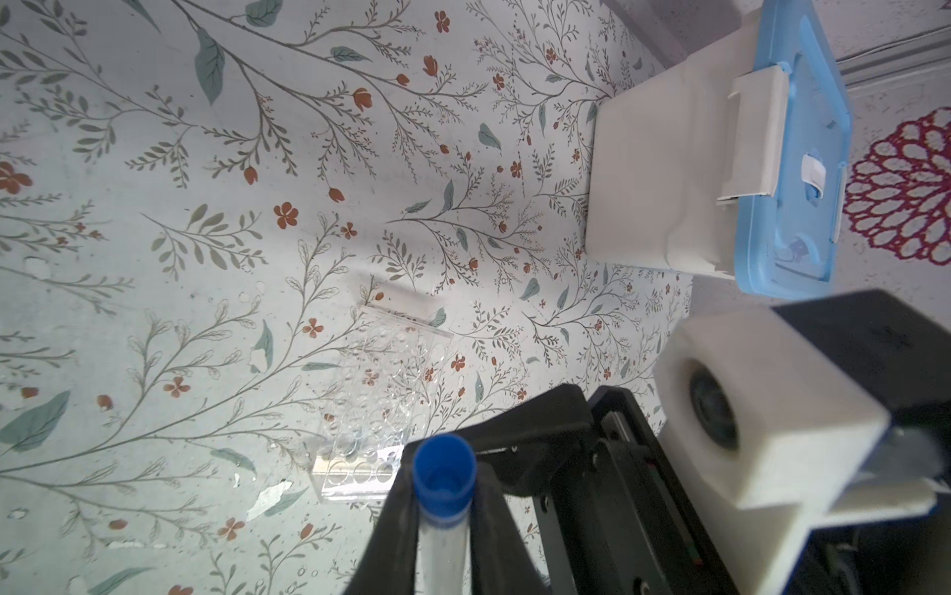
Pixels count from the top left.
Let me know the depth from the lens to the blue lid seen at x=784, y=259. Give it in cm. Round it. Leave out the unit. 32
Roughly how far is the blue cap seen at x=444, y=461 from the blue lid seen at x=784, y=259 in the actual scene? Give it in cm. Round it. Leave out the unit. 41
